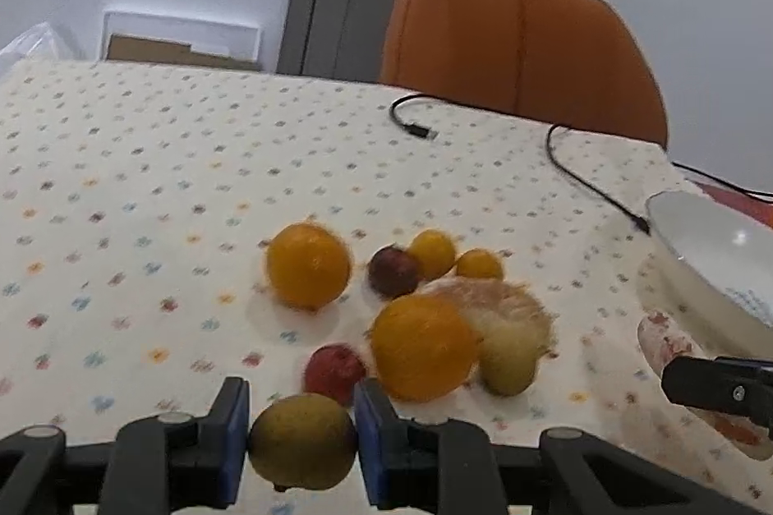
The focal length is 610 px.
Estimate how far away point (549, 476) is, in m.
0.09
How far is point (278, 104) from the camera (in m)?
0.50
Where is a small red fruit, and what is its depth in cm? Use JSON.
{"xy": [332, 372], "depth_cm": 21.5}
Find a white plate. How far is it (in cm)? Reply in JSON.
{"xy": [756, 287], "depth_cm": 37.3}
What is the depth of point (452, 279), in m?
0.28
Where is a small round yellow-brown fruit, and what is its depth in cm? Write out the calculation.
Pixel: (304, 439)
Opposite edges: (301, 395), (303, 488)
Span in pixels = √((303 − 301)² + (488 − 395)²) = 93 px
Real span ≈ 2.1 cm
Depth = focal length × real span / span in pixels = 610 × 2.1 / 93 = 13.8 cm
